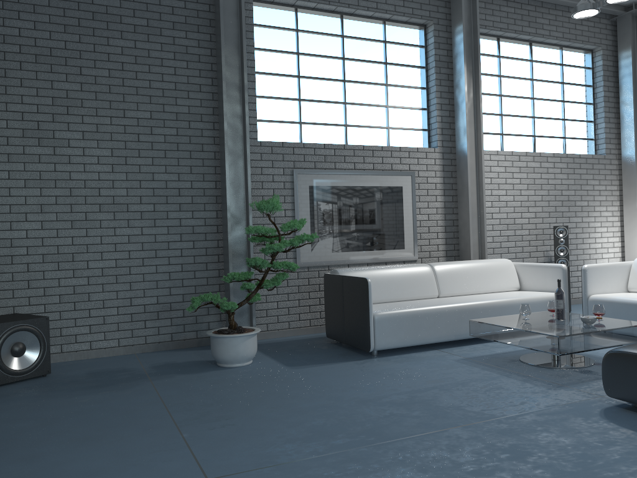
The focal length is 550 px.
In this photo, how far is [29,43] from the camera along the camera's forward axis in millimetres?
4745

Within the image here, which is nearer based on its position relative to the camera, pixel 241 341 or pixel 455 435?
pixel 455 435

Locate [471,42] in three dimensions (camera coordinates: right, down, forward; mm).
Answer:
(1782, -2281, 6412)

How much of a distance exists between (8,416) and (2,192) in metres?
2.14

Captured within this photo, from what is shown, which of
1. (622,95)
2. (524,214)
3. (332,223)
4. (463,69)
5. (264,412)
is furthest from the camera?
(622,95)

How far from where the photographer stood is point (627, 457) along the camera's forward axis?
240cm

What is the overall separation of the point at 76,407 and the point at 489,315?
3.44 m

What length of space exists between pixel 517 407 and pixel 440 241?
3480 mm

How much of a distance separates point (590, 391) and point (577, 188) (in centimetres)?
465

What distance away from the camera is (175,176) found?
523 cm

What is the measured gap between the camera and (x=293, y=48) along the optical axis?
595 cm

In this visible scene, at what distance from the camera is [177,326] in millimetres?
5218

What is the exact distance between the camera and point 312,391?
3607mm

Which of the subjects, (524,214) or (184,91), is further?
(524,214)

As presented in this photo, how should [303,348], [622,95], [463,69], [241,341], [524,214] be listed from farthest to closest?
[622,95], [524,214], [463,69], [303,348], [241,341]

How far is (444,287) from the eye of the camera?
5.48m

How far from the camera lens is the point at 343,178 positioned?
5932 mm

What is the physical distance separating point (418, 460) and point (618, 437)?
1.01 metres

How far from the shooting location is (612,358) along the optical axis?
9.99 ft

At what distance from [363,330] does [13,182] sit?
10.5 ft

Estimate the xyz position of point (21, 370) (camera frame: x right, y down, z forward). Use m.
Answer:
(-2.21, 0.97, 4.10)

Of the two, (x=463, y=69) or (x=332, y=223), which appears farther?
(x=463, y=69)

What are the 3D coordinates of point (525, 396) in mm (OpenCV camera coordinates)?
(1254, 949, 3334)
